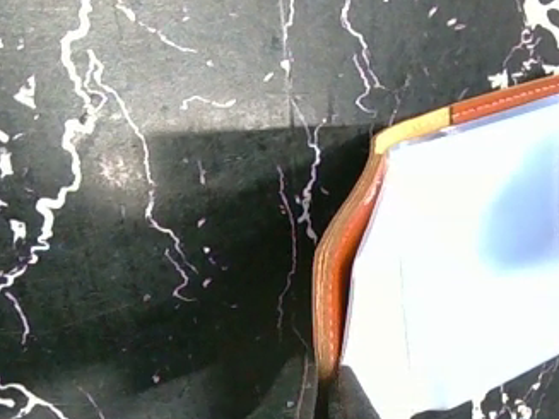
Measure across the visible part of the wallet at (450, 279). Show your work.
Real size ~ 10.1 cm
Edge pixels: (446, 407), (457, 103)
Apparent size = sqrt((457 - 446)**2 + (407 - 103)**2) = 304 px
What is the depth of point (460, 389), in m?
0.231
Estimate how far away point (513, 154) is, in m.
0.200
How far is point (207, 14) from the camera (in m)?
0.152
